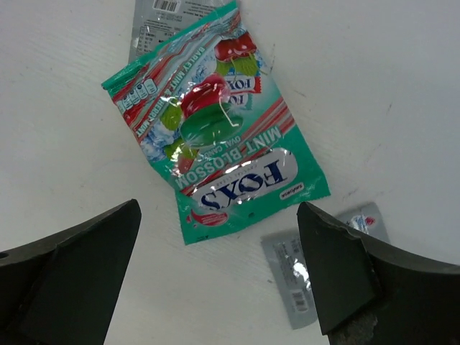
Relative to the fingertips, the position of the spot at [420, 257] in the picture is lower.
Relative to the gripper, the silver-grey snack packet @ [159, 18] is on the left.
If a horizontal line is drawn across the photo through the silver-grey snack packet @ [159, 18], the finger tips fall below it.
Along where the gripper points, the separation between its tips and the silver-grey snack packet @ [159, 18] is 6.9 inches.
